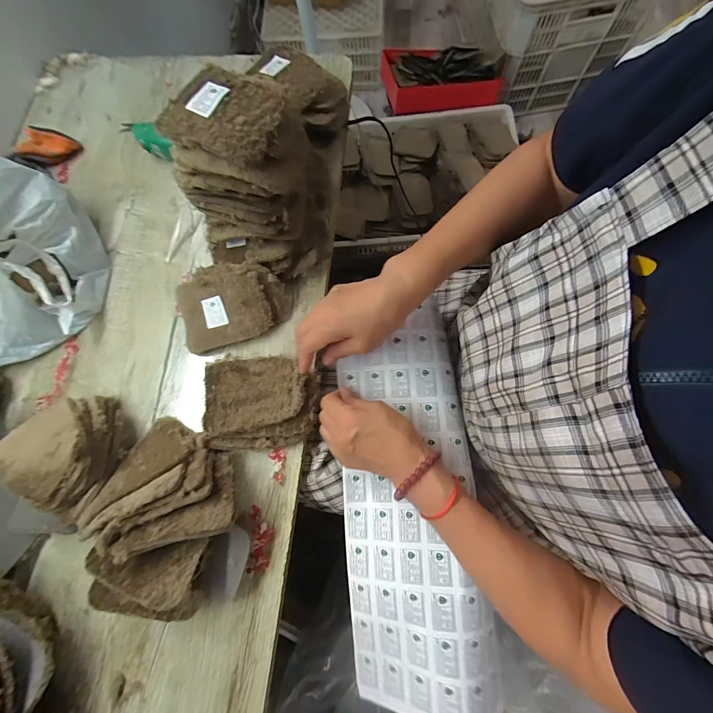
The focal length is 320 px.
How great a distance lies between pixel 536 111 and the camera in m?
1.117

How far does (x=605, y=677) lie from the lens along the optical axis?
0.228 meters

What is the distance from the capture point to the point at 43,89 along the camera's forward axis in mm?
627

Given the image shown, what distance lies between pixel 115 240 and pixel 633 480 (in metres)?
0.692

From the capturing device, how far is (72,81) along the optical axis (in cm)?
62.5

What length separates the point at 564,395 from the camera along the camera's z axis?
0.626ft

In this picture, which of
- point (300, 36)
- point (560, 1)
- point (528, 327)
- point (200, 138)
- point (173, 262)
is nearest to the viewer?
point (528, 327)

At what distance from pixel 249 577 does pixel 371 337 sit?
0.320 metres

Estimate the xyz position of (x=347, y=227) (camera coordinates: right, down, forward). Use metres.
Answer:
(-0.028, -0.390, 0.954)

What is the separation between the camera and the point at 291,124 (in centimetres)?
33.8

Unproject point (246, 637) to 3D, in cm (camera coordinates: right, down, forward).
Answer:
(-12.5, 31.9, 36.0)

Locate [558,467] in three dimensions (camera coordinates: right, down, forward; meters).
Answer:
(0.124, 0.068, 0.194)

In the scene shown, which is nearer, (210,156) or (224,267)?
(210,156)

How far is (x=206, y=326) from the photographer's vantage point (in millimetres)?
442

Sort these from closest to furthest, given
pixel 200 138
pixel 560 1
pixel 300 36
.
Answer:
pixel 200 138
pixel 560 1
pixel 300 36

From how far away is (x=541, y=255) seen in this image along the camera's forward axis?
223mm

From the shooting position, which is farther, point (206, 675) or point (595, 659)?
point (206, 675)

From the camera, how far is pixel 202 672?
354mm

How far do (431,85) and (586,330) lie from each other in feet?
3.641

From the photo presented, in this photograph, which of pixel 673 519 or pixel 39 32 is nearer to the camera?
pixel 673 519

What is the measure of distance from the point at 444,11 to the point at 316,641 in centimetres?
201.6

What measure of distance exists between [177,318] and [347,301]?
30.1cm

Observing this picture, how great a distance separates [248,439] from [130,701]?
0.312 m
